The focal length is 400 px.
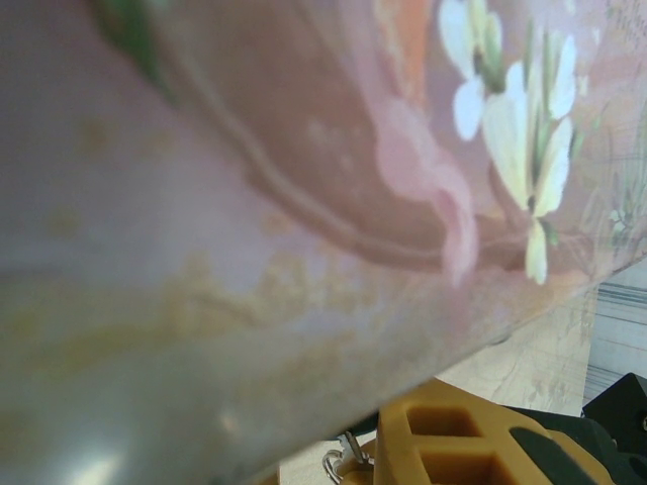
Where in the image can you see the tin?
[304,152]

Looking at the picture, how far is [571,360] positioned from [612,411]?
1.129 ft

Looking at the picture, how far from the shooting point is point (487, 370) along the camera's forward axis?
0.261 meters

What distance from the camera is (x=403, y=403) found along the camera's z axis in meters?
0.071

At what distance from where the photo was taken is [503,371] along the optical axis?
282 mm

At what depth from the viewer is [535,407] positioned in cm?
34.7

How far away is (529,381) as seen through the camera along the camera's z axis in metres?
0.326

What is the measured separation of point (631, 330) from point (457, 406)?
58.2cm

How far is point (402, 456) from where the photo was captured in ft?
0.188

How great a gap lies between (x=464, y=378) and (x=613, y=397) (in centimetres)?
11.2

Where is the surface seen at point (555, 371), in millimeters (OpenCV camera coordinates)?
(229, 127, 378)

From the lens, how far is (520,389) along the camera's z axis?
0.312m

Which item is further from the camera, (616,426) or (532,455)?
(616,426)

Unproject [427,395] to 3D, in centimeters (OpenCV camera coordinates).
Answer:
(2.0, 2.9, 7.3)

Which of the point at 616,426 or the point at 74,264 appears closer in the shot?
the point at 74,264

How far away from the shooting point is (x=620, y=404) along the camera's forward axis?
127 millimetres

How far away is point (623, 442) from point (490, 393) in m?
0.155

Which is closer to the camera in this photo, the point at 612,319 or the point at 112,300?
the point at 112,300
